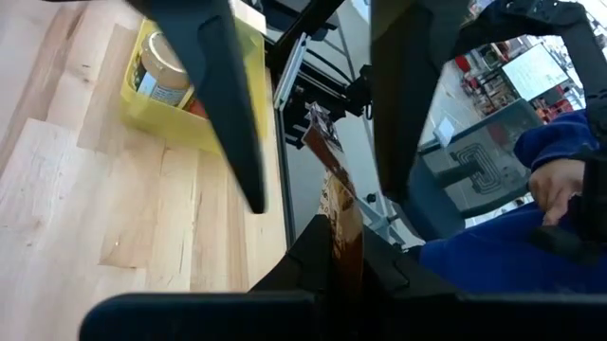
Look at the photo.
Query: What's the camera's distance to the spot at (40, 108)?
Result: The camera sees the spot at (40, 108) at a depth of 31.8 cm.
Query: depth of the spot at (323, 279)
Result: The spot at (323, 279) appears at a camera distance of 6.3 cm.
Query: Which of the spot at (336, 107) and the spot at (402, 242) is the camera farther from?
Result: Checking the spot at (336, 107) against the spot at (402, 242), the farther from the camera turns out to be the spot at (402, 242).
